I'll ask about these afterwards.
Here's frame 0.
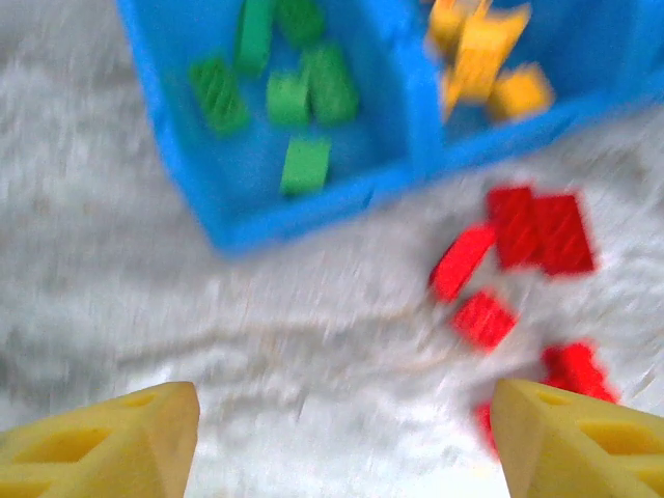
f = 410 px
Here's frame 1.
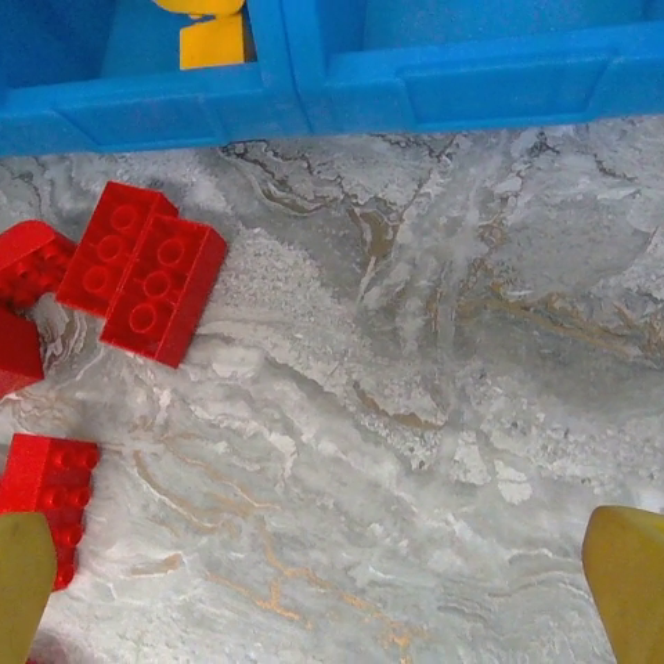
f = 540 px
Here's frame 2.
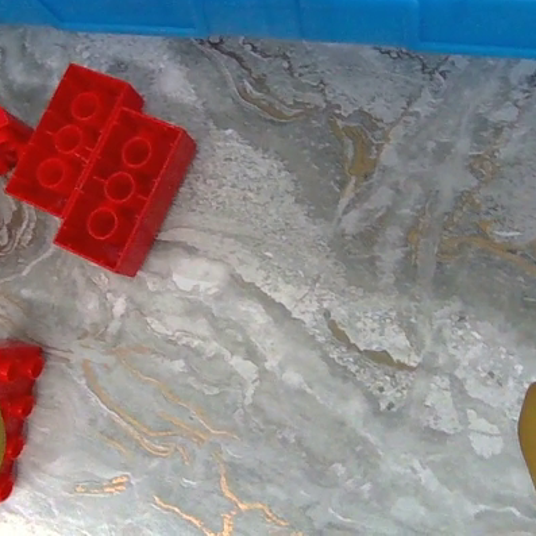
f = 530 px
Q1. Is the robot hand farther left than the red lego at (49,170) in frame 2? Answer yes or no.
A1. no

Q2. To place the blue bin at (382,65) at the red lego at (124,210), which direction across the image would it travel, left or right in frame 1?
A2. left

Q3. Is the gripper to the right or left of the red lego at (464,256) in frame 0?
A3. left

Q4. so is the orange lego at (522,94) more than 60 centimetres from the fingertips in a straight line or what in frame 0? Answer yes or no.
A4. no

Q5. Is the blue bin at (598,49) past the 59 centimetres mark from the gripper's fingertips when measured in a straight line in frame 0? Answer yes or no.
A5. no

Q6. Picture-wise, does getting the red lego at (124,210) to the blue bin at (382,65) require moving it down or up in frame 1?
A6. up

